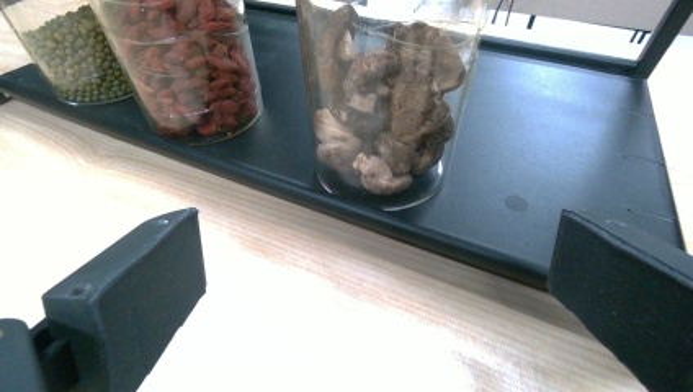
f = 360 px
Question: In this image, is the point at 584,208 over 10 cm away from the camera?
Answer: Yes

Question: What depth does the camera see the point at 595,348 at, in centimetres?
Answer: 12.1

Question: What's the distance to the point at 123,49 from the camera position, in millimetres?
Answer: 157

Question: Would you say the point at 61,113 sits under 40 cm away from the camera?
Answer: Yes

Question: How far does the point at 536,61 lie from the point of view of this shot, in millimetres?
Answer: 244

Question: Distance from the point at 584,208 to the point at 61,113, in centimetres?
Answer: 29.9

